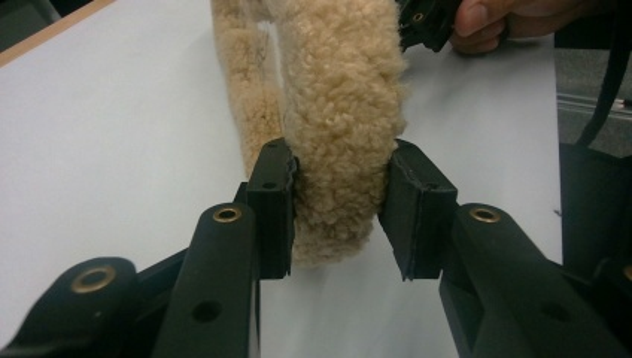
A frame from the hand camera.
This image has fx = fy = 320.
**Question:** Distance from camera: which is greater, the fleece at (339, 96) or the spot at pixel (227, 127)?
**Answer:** spot at pixel (227, 127)

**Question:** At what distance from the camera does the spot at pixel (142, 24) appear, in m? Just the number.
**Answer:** 0.383

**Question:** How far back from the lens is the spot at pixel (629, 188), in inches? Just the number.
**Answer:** 11.0

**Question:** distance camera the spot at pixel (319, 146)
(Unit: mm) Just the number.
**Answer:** 93

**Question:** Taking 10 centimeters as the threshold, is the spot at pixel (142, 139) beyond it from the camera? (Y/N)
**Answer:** Y.

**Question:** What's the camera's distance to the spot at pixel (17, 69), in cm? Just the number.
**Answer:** 34.2

